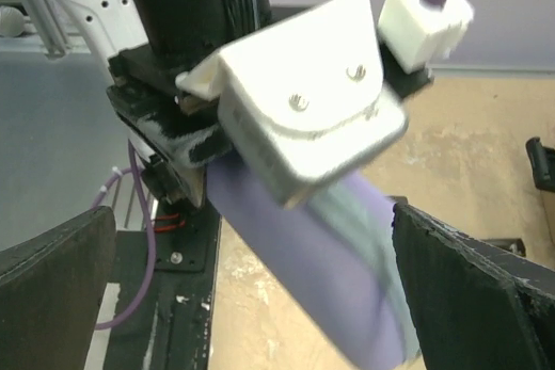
Query: Check whether the case at (x=321, y=275) sits less than 0.03 metres away from the jaw tips. Reply YES or NO.
Result: NO
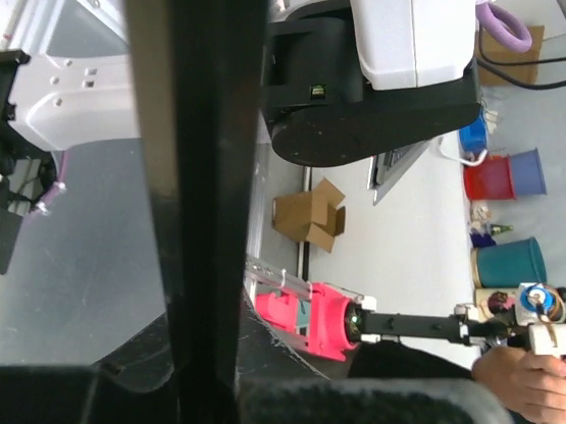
Query: Check whether the dark shaft at (x=197, y=166) sits less than 0.2 metres away from the jaw tips. Reply YES or NO.
Result: YES
